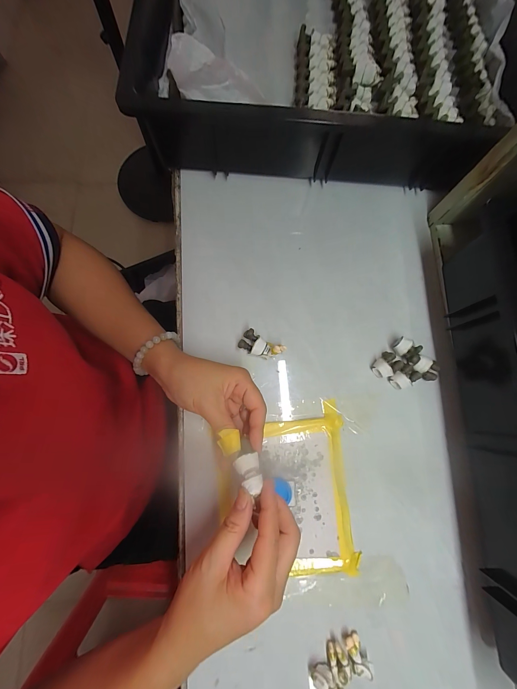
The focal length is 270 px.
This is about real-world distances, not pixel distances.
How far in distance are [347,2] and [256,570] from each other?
1.994ft

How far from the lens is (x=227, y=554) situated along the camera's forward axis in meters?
0.20

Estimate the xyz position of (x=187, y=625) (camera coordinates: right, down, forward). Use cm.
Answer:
(-5.0, 19.8, 19.3)

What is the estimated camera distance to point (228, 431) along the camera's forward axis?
0.24 m

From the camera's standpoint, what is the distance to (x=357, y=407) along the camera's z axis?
1.032 feet

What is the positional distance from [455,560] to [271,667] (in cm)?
21.1

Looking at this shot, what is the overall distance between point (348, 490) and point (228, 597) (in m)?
0.16

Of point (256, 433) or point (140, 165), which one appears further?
point (140, 165)

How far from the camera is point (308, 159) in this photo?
34.0 cm

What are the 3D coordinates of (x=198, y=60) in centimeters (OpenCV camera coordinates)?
(-5.5, -26.1, 25.2)

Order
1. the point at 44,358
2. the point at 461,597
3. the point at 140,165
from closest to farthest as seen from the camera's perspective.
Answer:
the point at 44,358
the point at 461,597
the point at 140,165

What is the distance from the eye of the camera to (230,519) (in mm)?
215

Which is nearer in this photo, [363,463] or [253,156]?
[363,463]

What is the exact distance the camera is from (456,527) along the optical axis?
0.29 metres

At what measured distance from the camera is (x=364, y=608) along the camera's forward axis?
27.6cm

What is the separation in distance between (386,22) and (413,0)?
0.06 metres

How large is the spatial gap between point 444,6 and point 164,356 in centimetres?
56.4

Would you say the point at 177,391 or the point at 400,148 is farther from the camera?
the point at 400,148

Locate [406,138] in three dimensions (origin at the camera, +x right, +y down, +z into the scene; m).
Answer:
(0.165, -0.229, 0.306)

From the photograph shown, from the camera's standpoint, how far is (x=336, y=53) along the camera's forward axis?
1.105ft

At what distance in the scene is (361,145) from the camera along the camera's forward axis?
1.032 feet

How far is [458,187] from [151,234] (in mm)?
1603

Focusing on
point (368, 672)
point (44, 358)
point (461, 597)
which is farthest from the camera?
point (461, 597)
